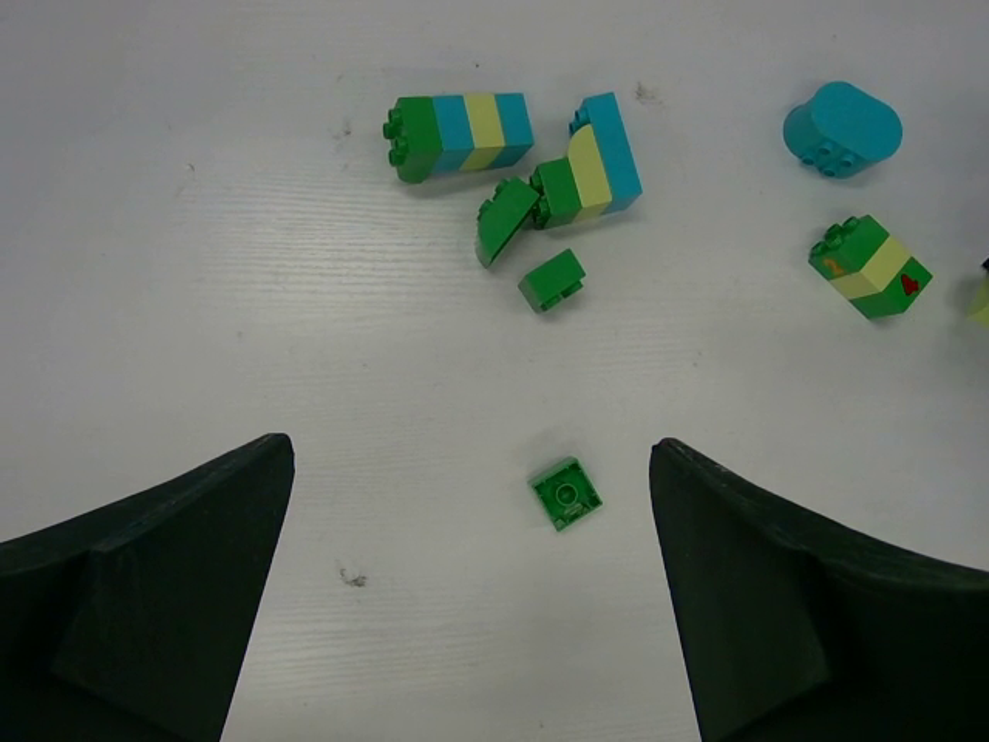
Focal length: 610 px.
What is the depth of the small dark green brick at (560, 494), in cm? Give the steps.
True span: about 3.0 cm
Opposite edges: (544, 505), (588, 479)
Span in the image = sqrt((588 - 544)^2 + (505 - 479)^2) = 51 px
Depth = focal length * true span / span in the image = 610 * 3.0 / 51 = 35.9 cm
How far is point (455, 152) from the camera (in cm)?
33.4
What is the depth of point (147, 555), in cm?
8.6
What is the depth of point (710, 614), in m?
0.108
